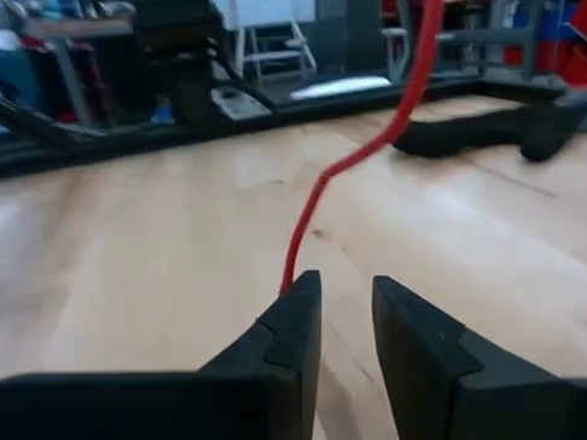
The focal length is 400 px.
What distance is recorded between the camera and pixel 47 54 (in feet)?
6.499

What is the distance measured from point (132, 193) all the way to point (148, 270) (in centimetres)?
13.1

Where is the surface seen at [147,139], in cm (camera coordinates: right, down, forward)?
(-15.6, -8.6, 43.1)

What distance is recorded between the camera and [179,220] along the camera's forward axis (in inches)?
10.20

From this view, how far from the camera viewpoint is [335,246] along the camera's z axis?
8.04 inches

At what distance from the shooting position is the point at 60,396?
0.036 m

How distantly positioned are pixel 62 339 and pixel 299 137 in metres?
0.301

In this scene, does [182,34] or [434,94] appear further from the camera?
[434,94]

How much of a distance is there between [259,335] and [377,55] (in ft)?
9.369

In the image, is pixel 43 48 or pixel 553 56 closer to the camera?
pixel 43 48

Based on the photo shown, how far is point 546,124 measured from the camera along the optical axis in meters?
0.310

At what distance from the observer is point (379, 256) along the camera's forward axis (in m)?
0.190

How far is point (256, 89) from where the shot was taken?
1.511ft

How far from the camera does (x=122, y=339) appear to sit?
0.160 m

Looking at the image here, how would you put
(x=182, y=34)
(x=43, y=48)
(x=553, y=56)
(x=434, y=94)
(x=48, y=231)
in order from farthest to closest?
(x=553, y=56)
(x=43, y=48)
(x=434, y=94)
(x=182, y=34)
(x=48, y=231)

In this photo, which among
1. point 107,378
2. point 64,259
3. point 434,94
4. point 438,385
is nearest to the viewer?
point 107,378

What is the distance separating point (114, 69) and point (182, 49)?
8.879 ft

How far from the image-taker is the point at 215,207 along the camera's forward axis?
0.895 feet

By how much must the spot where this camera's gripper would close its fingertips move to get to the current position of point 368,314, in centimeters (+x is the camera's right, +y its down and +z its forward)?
(1.4, 1.8, 4.5)

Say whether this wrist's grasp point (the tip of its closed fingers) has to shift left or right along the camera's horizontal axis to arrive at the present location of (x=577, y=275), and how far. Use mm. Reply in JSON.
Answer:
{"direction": "right", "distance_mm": 102}

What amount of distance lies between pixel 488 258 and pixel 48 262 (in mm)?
235

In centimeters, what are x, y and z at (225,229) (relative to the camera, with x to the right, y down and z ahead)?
(-4.0, 0.6, 23.9)

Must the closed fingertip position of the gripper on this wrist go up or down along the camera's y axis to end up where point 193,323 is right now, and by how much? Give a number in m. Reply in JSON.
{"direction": "down", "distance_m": 0.023}

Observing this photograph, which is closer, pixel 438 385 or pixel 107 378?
pixel 107 378

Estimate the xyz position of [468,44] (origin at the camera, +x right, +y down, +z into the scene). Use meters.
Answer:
(1.428, -1.427, 3.144)

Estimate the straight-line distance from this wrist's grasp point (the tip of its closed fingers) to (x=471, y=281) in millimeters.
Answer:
81

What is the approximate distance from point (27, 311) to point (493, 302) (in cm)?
20.4
